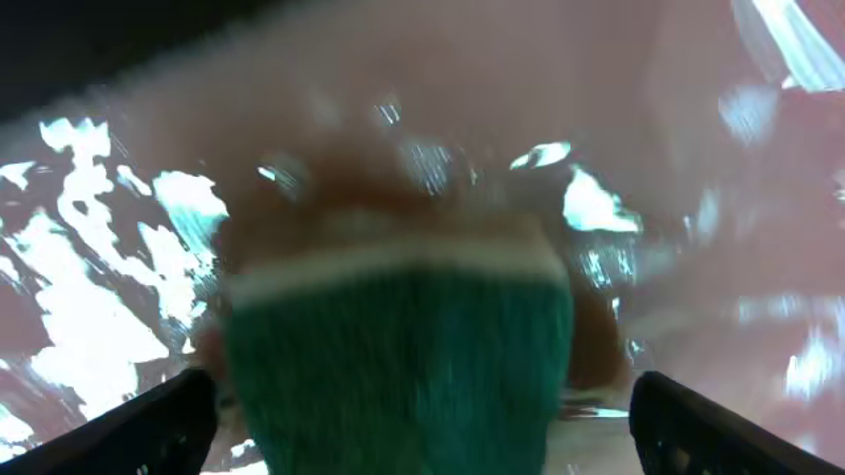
(1) How far are the gripper fingertips from the green sponge near 402,356 (m)? Just the number.
Solution: 0.021
